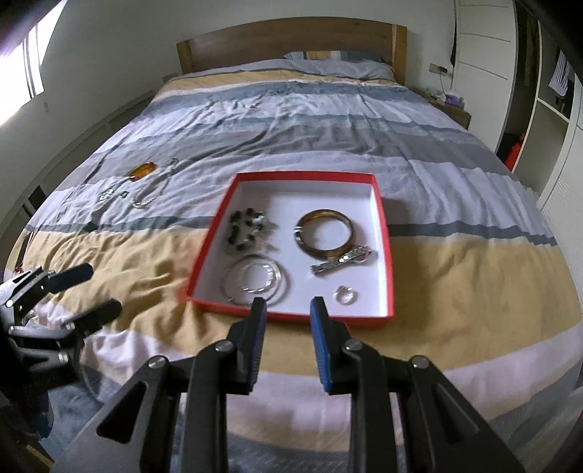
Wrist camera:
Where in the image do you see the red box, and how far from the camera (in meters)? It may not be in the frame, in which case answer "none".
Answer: (382,219), 0.240 m
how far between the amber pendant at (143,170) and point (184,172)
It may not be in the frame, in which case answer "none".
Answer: ~0.158 m
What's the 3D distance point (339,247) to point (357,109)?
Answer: ~0.579 m
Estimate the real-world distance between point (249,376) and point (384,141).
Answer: ~0.510 m
